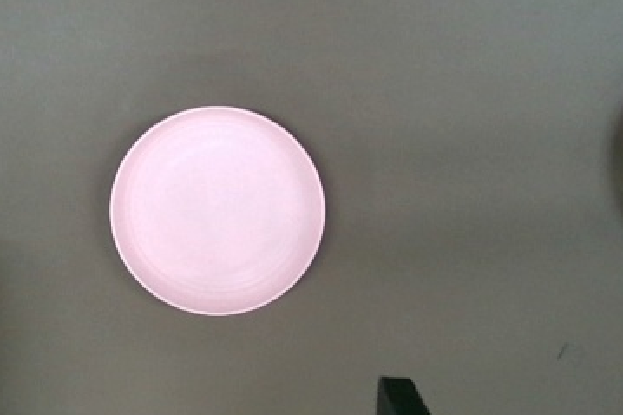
the pink plate width across: 20.1 centimeters
